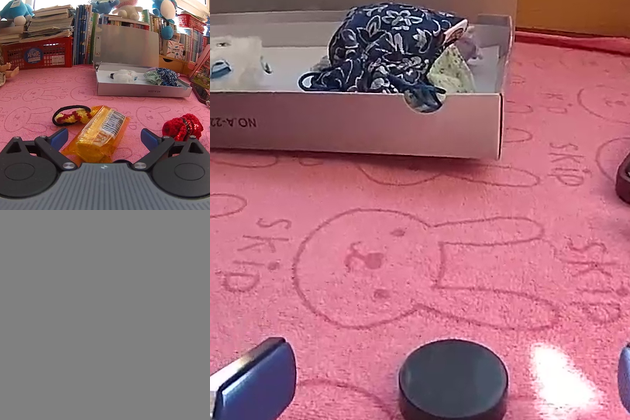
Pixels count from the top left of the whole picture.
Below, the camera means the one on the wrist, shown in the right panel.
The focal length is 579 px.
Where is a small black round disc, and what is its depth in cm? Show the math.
Location: (454, 390)
Opposite edges: (398, 390), (507, 390)
Apparent size = 507 - 398 = 109 px
True size ~ 3.2 cm
Distance from the camera = focal length * true size / apparent size = 579 * 3.2 / 109 = 17.0 cm
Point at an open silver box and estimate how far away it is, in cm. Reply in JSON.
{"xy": [276, 119], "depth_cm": 28.9}
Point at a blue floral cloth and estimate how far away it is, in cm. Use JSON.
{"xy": [392, 49], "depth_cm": 29.7}
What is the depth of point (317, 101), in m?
0.28
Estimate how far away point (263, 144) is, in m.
0.30
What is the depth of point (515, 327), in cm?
20.2
